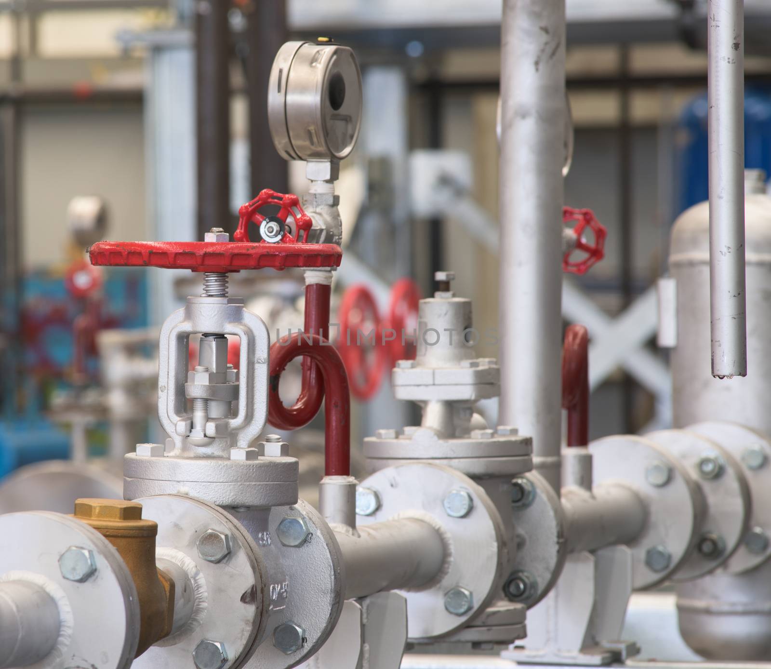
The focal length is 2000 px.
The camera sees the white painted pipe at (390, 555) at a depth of 181.9 centimetres.
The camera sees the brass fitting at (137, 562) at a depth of 151.5 centimetres.
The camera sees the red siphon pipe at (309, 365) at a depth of 185.7 centimetres.
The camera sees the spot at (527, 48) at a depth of 211.9 centimetres.
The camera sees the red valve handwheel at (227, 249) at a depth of 161.9 centimetres.
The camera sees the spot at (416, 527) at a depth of 190.1 centimetres.
